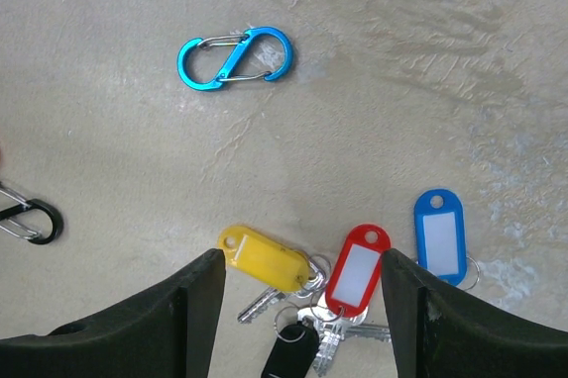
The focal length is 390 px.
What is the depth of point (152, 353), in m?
0.08
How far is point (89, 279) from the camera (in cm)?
21.0
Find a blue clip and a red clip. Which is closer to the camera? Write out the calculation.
Blue clip: pixel (242, 43), depth ≈ 16.8 cm
Red clip: pixel (352, 285), depth ≈ 19.1 cm
Compare the depths: 16.8 < 19.1
Closer: blue clip
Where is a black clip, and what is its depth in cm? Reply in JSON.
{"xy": [19, 231], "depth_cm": 20.5}
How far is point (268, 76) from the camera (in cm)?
17.0
